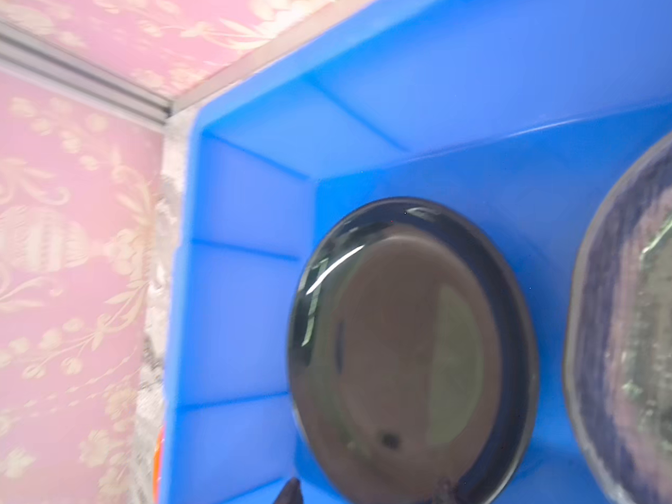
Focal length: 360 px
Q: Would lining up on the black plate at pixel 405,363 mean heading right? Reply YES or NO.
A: YES
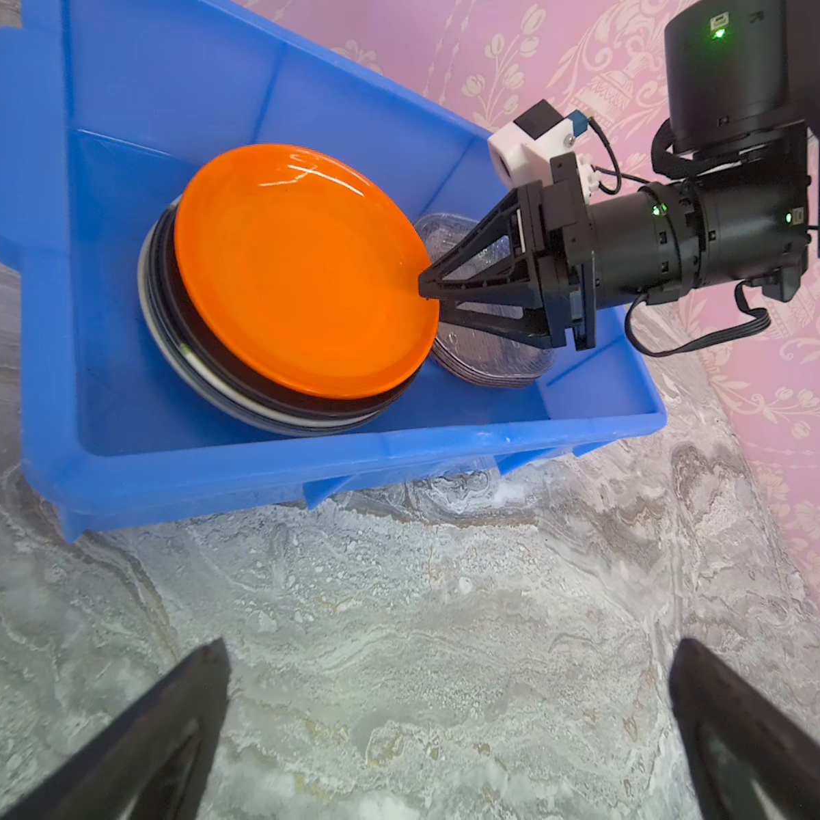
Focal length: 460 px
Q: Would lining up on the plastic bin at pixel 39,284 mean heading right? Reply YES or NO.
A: NO
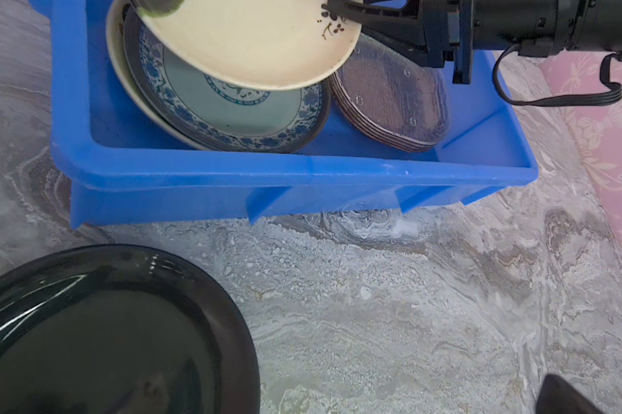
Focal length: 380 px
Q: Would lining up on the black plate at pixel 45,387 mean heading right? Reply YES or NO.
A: NO
